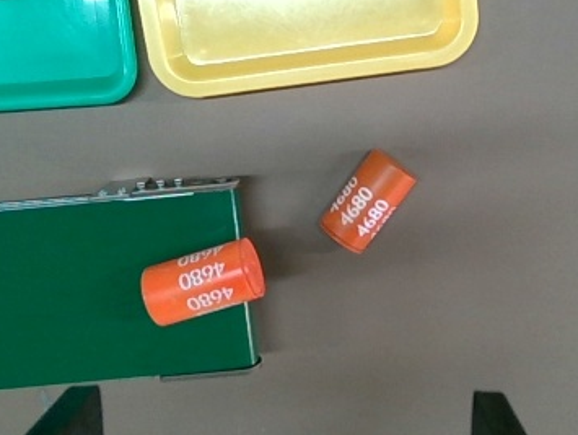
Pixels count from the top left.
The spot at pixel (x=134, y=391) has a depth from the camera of sixty-two centimetres.
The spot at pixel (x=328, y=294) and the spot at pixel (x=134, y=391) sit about twenty-one centimetres from each other.
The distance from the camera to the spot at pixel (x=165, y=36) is fifty-one centimetres.
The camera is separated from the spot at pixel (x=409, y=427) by sixty-one centimetres.
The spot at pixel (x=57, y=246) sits fifty-one centimetres from the camera.
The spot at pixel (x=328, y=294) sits fifty-eight centimetres from the camera.
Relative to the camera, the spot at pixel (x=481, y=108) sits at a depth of fifty-three centimetres.
